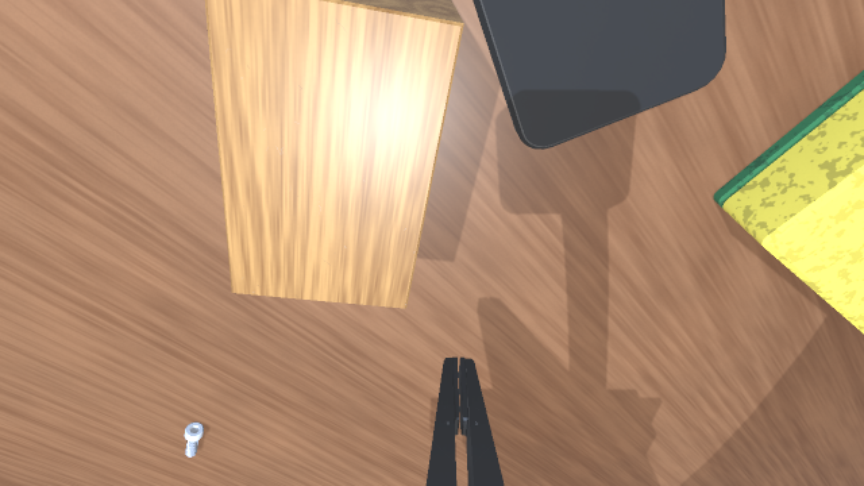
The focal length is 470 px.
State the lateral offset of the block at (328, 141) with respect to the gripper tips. 29 millimeters left.
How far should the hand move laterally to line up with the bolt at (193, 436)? 137 millimeters left.
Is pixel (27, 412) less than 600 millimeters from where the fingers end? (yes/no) Yes.
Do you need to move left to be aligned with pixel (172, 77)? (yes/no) Yes.
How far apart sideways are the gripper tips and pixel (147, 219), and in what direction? 119 millimeters left.
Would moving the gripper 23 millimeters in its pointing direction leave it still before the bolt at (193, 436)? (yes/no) Yes.
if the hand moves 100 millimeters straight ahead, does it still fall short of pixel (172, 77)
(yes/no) No.
